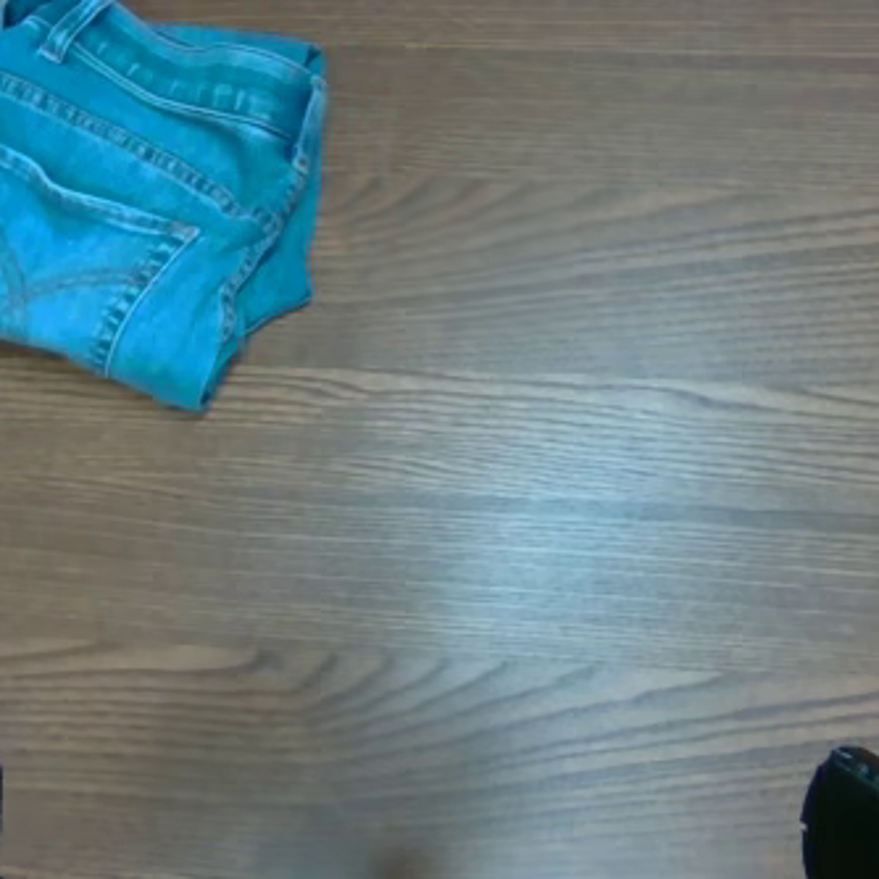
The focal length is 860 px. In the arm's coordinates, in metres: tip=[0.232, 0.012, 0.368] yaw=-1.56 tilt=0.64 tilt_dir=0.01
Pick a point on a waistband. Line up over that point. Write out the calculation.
Waistband: pixel (222, 80)
Where the gripper would land: (403, 666)
Error right in the image ≈ -0.099 m
Error up in the image ≈ 0.306 m
Image right, in the arm's axes = (cos(yaw), sin(yaw)) = (cos(-1.56), sin(-1.56)) = (0.011, -1.000)
Image up, in the arm's axes = (-sin(yaw), cos(yaw)) = (1.000, 0.011)
Move = error right × image right + error up × image up = -0.099 × (0.011, -1.000) + 0.306 × (1.000, 0.011) = (0.305, 0.102) m
New position = tip + move = (0.232, 0.012) + (0.305, 0.102) = (0.537, 0.114) m
Length of the move = √(0.305² + 0.102²) = 0.322 m
Lined up before moving (within 0.02 m)? 0.322 ≥ 0.02, so no
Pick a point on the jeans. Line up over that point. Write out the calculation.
Jeans: pixel (93, 235)
Where the gripper would land: (403, 666)
Error right in the image ≈ -0.170 m
Error up in the image ≈ 0.227 m
Image right, in the arm's axes = (cos(yaw), sin(yaw)) = (cos(-1.56), sin(-1.56)) = (0.011, -1.000)
Image up, in the arm's axes = (-sin(yaw), cos(yaw)) = (1.000, 0.011)
Move = error right × image right + error up × image up = -0.170 × (0.011, -1.000) + 0.227 × (1.000, 0.011) = (0.225, 0.172) m
New position = tip + move = (0.232, 0.012) + (0.225, 0.172) = (0.457, 0.184) m
Length of the move = √(0.225² + 0.172²) = 0.283 m
Lined up before moving (within 0.02 m)? 0.283 ≥ 0.02, so no
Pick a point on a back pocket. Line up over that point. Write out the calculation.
Back pocket: pixel (46, 259)
Where the gripper would land: (403, 666)
Error right in the image ≈ -0.193 m
Error up in the image ≈ 0.212 m
Image right, in the arm's axes = (cos(yaw), sin(yaw)) = (cos(-1.56), sin(-1.56)) = (0.011, -1.000)
Image up, in the arm's axes = (-sin(yaw), cos(yaw)) = (1.000, 0.011)
Move = error right × image right + error up × image up = -0.193 × (0.011, -1.000) + 0.212 × (1.000, 0.011) = (0.210, 0.195) m
New position = tip + move = (0.232, 0.012) + (0.210, 0.195) = (0.442, 0.207) m
Length of the move = √(0.210² + 0.195²) = 0.287 m
Lined up before moving (within 0.02 m)? 0.287 ≥ 0.02, so no
